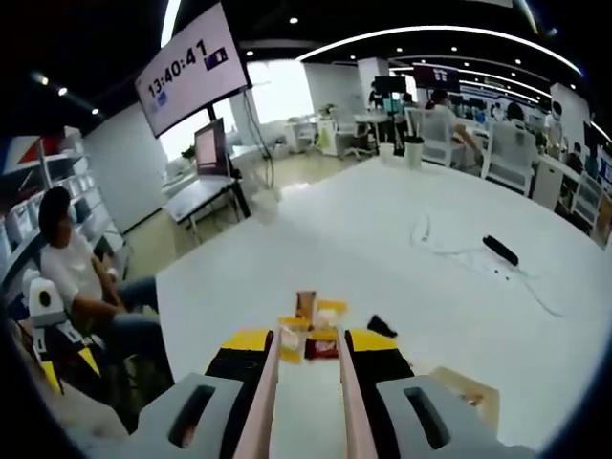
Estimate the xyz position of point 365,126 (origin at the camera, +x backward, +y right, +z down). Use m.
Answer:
(-3.193, 1.020, -2.014)

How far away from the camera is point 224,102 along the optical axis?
342.7 centimetres

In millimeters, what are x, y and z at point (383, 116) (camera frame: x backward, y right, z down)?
(-3153, 1405, -2295)

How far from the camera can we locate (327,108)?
325.9 cm

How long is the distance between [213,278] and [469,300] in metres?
0.55

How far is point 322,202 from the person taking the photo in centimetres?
65.4

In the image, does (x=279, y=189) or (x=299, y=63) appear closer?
(x=279, y=189)

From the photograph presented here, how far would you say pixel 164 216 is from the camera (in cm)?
317.9

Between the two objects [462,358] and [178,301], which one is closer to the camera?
[462,358]

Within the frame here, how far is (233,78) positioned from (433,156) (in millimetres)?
1864

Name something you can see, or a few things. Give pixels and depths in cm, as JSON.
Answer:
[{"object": "white table", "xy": [402, 277], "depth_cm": 35.4}]

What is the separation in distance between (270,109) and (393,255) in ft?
16.22

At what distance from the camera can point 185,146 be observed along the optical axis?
127.05 inches

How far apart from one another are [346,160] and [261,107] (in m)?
2.49

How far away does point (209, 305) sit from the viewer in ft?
1.25

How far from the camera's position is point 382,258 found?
0.41m

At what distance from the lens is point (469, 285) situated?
29.3cm

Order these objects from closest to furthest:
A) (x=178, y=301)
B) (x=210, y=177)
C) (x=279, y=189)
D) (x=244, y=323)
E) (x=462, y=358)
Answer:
(x=462, y=358) < (x=244, y=323) < (x=178, y=301) < (x=210, y=177) < (x=279, y=189)
